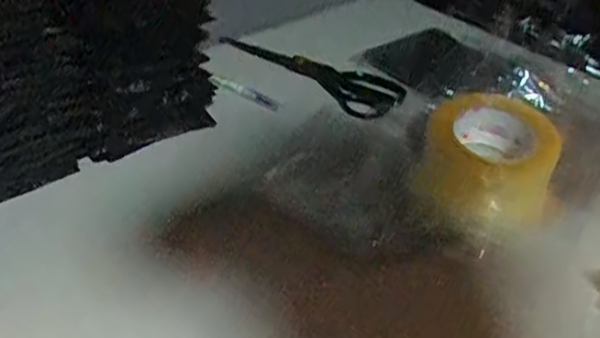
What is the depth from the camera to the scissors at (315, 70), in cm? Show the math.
Edges: (219, 41), (406, 91)
Physical size parallel to the image plane: about 23.7 cm
Size in the image = sqrt((406 - 219)^2 + (91 - 41)^2) = 194 px
Focal length: about 610 px
Depth = focal length * physical size / size in the image = 610 * 23.7 / 194 = 74.5 cm
